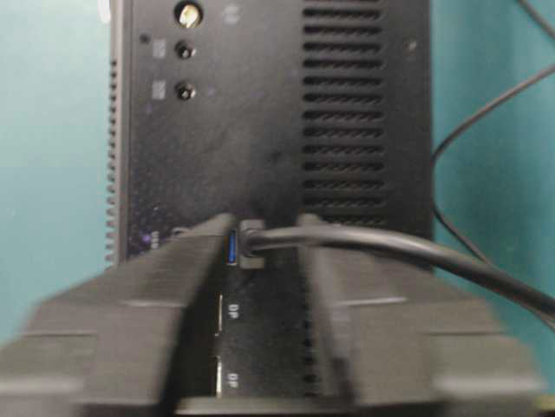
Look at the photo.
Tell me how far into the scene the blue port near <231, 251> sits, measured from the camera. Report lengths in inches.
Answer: 4.7
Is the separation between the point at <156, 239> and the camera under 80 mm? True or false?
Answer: False
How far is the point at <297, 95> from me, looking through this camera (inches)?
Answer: 7.9
